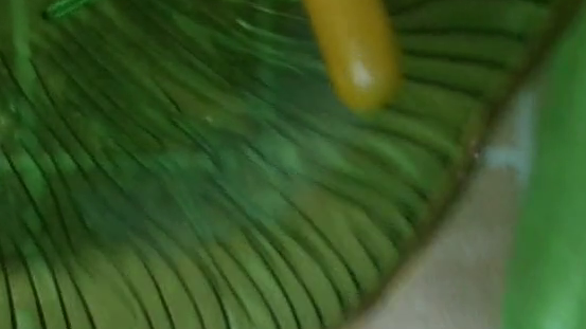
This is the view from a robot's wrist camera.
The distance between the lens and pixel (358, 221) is 6.6in.
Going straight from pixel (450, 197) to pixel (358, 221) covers 0.8in.
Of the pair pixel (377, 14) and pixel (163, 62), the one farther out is pixel (163, 62).
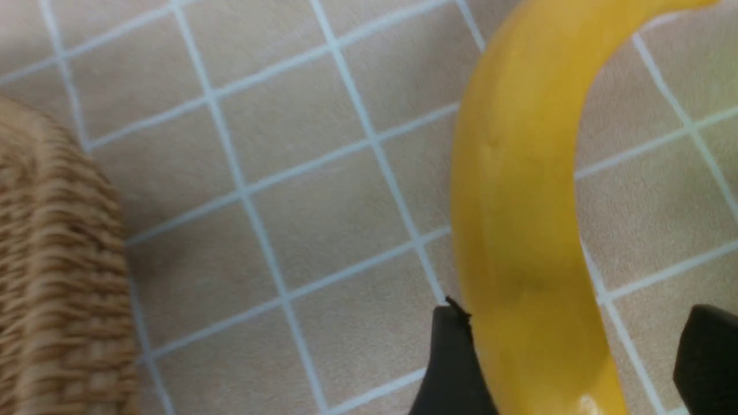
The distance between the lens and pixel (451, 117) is 7.4in.
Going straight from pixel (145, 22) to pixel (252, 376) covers 5.7in.
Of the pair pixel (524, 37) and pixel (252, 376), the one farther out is pixel (252, 376).
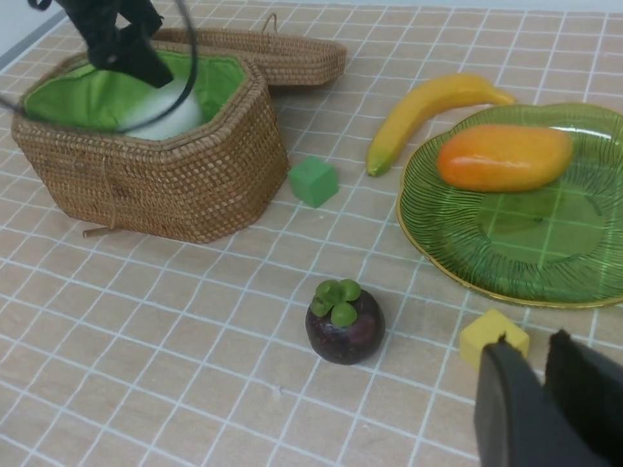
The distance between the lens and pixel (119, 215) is 24.6in.
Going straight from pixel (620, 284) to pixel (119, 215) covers 18.8in.
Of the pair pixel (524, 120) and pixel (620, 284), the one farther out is pixel (524, 120).
